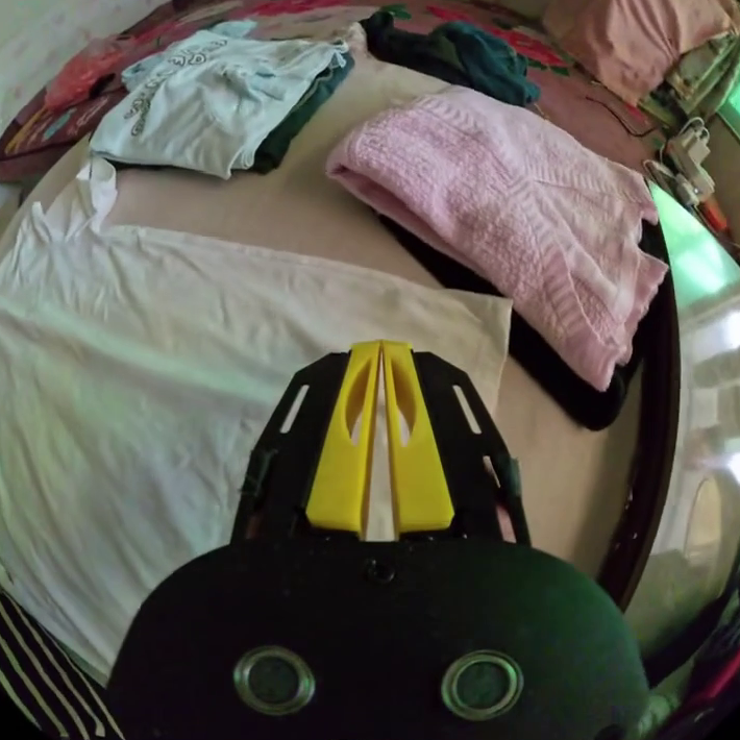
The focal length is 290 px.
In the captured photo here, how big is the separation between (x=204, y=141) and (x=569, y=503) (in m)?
0.491

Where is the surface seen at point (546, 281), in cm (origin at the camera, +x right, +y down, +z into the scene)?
(13.8, -6.7, 19.7)

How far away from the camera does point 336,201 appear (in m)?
0.251

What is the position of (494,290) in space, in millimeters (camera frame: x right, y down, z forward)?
(102, -64, 221)

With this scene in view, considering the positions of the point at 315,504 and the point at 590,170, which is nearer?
the point at 315,504

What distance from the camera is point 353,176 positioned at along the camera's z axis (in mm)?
208

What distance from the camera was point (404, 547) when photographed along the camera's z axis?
51 mm

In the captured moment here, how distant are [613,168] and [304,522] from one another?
0.459 meters

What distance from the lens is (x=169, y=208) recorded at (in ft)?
0.818

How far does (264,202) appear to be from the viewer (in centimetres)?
25.0

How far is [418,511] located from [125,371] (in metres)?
0.283

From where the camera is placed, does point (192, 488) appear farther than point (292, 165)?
No

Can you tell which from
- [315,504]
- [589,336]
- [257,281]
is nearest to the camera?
[315,504]

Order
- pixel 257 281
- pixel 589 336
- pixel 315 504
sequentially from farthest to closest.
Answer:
pixel 257 281, pixel 589 336, pixel 315 504

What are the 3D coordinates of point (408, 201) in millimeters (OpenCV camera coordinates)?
(28, -126, 196)

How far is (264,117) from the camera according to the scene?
21.8 centimetres

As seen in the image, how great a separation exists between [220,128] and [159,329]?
20.7cm

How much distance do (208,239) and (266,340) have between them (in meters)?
0.127

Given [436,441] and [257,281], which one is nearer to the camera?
[436,441]

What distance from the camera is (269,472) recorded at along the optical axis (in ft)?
0.236

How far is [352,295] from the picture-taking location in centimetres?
23.3

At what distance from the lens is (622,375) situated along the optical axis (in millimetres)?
203

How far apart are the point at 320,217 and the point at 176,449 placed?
23.9 centimetres
